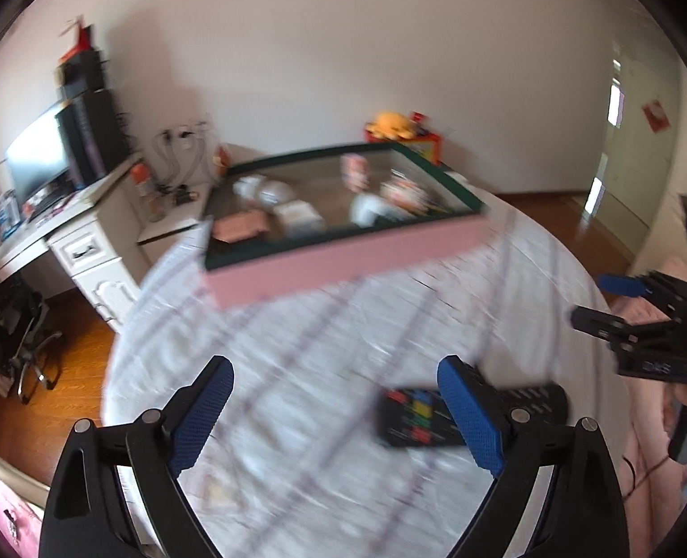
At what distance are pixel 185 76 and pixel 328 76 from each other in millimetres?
661

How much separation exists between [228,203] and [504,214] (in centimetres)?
38.3

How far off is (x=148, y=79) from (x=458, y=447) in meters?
1.506

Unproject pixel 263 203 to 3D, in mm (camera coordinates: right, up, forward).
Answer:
(-100, 95, 327)

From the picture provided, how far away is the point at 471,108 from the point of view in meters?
1.280

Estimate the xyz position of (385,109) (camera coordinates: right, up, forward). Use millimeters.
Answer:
(222, 860, 1206)

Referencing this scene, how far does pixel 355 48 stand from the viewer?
0.951 m

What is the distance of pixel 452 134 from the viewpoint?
1379 mm

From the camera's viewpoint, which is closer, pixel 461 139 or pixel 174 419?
pixel 174 419

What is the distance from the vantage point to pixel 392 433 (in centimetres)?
15.3

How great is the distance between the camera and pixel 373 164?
431 millimetres

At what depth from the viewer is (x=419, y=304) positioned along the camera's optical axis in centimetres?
24.1

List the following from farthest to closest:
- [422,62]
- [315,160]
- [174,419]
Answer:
[422,62], [315,160], [174,419]

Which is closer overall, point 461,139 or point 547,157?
point 461,139

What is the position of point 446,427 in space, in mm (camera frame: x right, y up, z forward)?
(67, -95, 150)

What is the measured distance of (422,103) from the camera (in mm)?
1217

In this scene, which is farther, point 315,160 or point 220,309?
point 315,160

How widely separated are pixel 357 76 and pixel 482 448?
141.7 cm

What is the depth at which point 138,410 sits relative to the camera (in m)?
0.163

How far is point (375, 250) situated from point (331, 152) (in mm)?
235

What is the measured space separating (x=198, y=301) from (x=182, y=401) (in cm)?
20.5

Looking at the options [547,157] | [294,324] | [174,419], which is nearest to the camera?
[174,419]

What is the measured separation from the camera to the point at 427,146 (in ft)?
3.854
